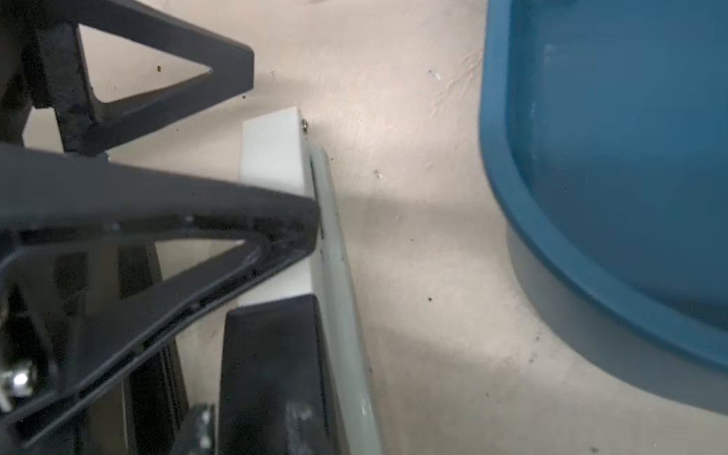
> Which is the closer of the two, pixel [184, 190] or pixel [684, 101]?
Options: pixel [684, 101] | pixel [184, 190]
pixel [184, 190]
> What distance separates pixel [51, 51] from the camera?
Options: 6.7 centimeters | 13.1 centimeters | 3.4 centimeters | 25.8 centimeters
13.1 centimeters
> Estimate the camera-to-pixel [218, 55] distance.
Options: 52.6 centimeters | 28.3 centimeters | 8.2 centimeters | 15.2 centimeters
15.2 centimeters
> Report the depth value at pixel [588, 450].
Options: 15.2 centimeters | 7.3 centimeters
15.2 centimeters
